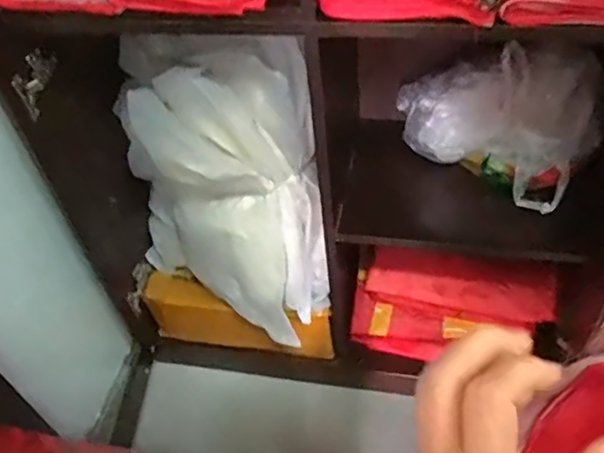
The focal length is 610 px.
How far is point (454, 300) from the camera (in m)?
1.113
